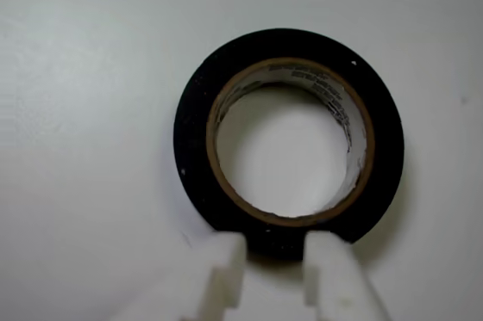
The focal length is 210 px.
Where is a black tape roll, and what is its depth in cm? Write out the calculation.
Location: (194, 148)
Endpoints: (179, 178), (395, 107)
Apparent span = √((395 − 179)² + (178 − 107)²) = 227 px
Actual span ≈ 18.1 cm
Depth = focal length × actual span / apparent span = 210 × 18.1 / 227 = 16.7 cm
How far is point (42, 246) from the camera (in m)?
0.162
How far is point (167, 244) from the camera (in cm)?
16.9
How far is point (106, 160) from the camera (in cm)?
17.3
